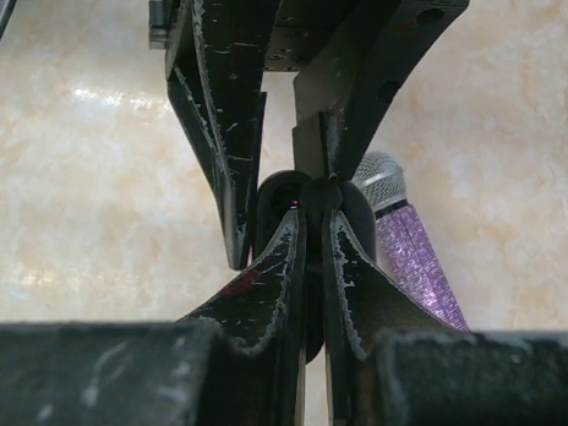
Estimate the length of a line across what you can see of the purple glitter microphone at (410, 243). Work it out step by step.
Actual size: about 3.9 cm
Edge pixels: (386, 254), (428, 237)
Apparent size = sqrt((428 - 386)^2 + (254 - 237)^2) = 45 px
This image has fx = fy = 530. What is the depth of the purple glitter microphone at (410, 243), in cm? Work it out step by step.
Distance = focal length * actual size / apparent size = 530 * 3.9 / 45 = 45.9 cm
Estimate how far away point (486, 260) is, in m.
0.500
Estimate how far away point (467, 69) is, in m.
0.564
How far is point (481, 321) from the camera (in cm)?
48.0
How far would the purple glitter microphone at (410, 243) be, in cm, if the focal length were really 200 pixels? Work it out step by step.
Distance = focal length * actual size / apparent size = 200 * 3.9 / 45 = 17.3 cm
